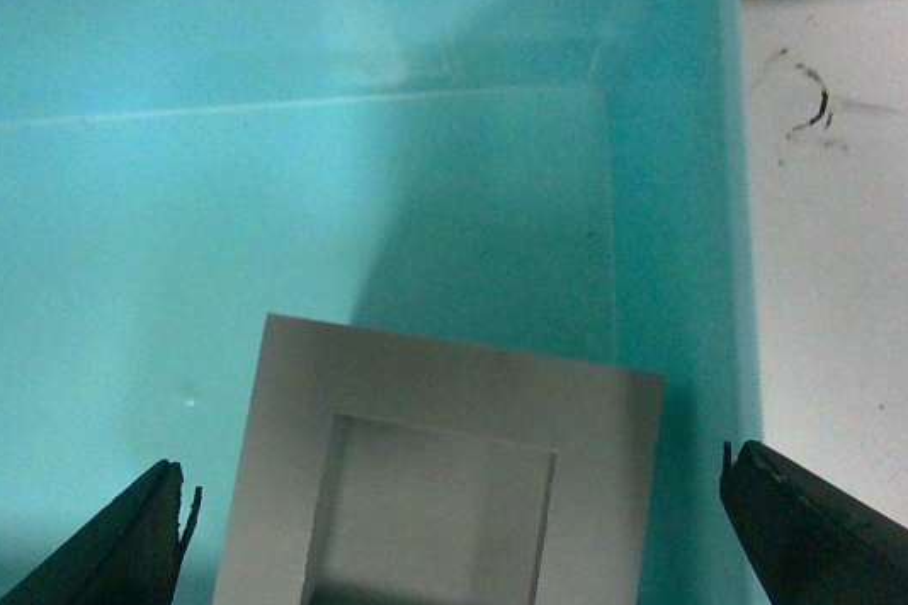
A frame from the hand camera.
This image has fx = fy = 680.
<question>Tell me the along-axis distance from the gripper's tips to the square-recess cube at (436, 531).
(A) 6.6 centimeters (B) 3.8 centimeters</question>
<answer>B</answer>
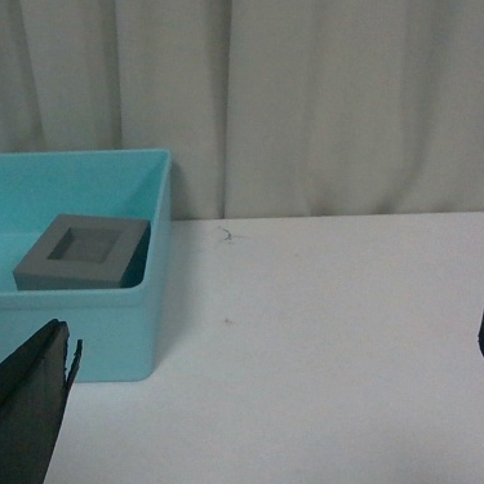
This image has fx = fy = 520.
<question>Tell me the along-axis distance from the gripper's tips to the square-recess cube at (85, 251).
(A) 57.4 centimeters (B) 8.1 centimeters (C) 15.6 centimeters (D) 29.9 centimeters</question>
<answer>D</answer>
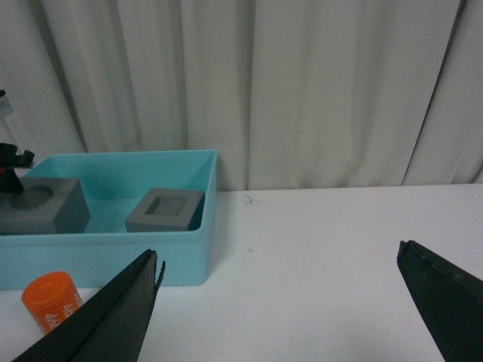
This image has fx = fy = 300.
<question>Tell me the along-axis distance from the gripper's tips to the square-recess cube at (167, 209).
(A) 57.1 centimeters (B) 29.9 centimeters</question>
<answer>B</answer>
